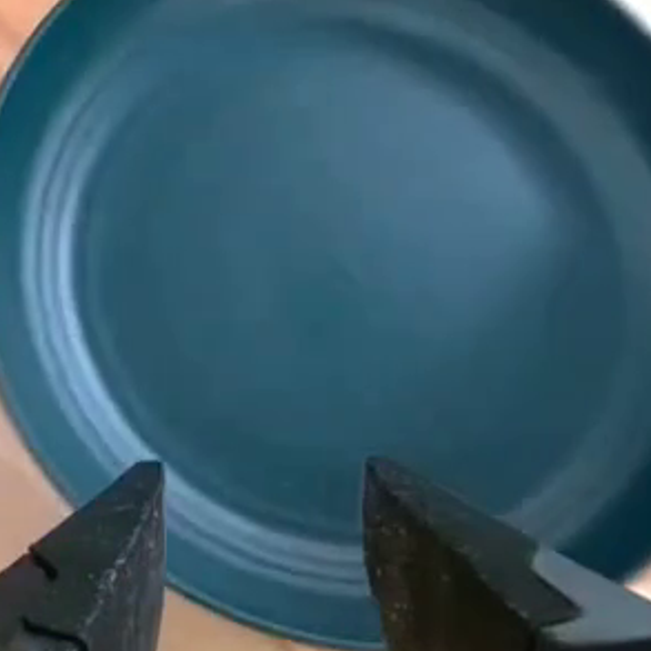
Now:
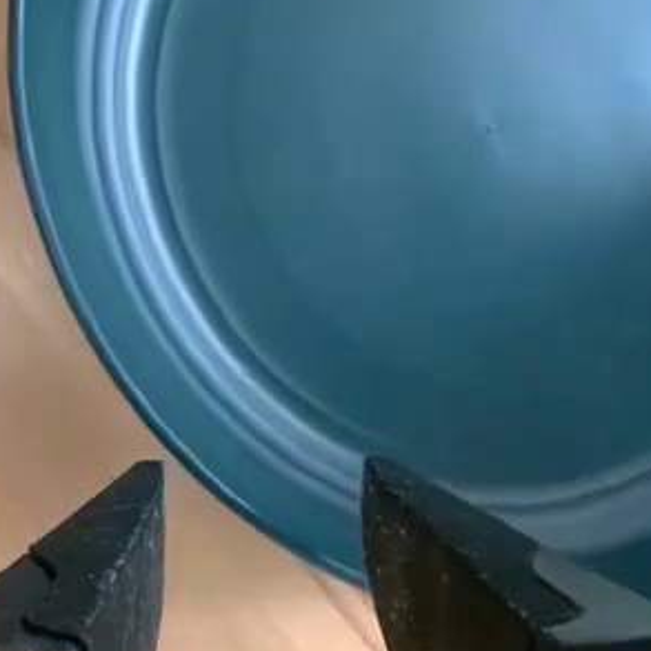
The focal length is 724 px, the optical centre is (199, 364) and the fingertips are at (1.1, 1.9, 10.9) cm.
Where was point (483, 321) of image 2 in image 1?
[377, 413]
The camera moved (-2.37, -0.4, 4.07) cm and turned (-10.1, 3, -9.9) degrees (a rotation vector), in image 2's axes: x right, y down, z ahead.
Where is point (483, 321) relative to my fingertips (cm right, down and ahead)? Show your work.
Match in image 1: (377, 413)
Lens distortion: small
Without the rotation = (377, 413) rotated by (10.1, -3, 9.9) degrees = (337, 312)
Disparity in x = 337 - 483 = -146 px
Pixels from centre = 337 - 199 = 138 px
Depth = (focal length * move right - pixels from centre * move ahead) / disparity = (724 * (-2.37) - 138 * 4.07) / (-146) = (-1715.88 - 561.66) / (-146) = -2277.54 / (-146) = 15.6 cm
Right of the camera = (x - centre x) * depth / focal length = (483 - 199) * 15.6 / 724 = 6.1 cm
Down from the camera = (y - centre y) * depth / focal length = (321 - 364) * 15.6 / 724 = -0.9 cm
From the fingertips = (right, down, depth) - fingertips = (6.1, -0.9, 15.6) - (1.1, 1.9, 10.9) = (5.0, -2.8, 4.7) cm
Is that point where the fingertips would close? no
